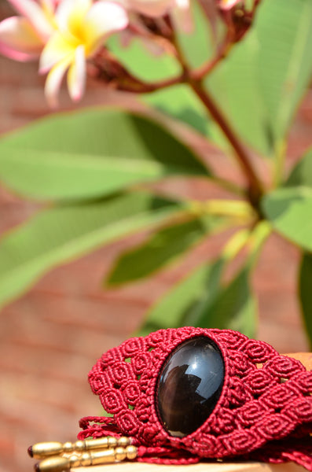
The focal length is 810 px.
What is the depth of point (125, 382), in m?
0.455
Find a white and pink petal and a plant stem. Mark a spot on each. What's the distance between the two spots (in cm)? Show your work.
White and pink petal: pixel (77, 75), depth ≈ 56.8 cm
Plant stem: pixel (233, 141), depth ≈ 67.2 cm
Gap across the image ≈ 12.4 cm
Depth gap = 67.2 − 56.8 = 10.4 cm
Total distance = √(gap across the image² + depth gap²) = √(12.4² + 10.4²) = 16.2 cm
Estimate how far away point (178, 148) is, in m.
0.760
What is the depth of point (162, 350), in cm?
45.0
